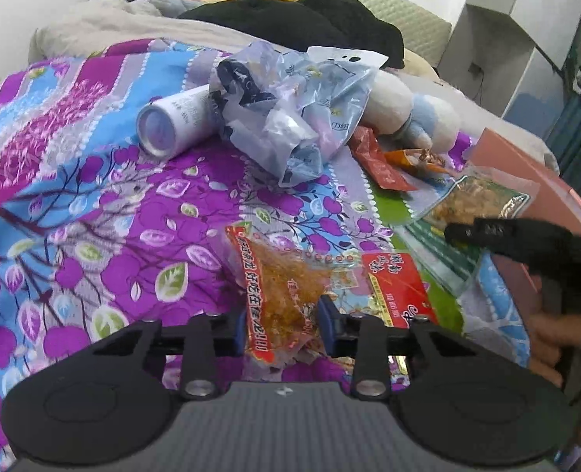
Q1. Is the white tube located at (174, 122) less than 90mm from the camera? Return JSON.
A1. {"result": false}

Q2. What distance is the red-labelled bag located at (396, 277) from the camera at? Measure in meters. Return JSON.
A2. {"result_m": 0.210}

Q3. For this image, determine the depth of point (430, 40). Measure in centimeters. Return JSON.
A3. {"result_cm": 148.8}

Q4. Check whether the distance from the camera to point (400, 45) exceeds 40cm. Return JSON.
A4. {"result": true}

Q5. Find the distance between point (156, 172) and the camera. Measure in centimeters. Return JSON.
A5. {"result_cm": 22.6}

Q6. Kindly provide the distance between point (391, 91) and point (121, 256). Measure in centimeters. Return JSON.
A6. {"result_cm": 37.8}

